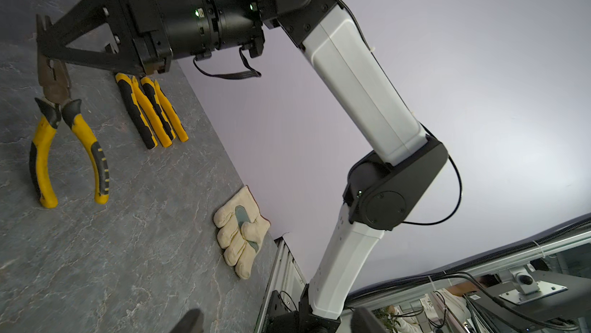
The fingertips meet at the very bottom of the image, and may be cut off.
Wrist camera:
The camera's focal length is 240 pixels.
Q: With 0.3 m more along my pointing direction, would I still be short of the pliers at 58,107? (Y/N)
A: N
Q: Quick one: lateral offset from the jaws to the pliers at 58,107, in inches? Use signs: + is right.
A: -7.5
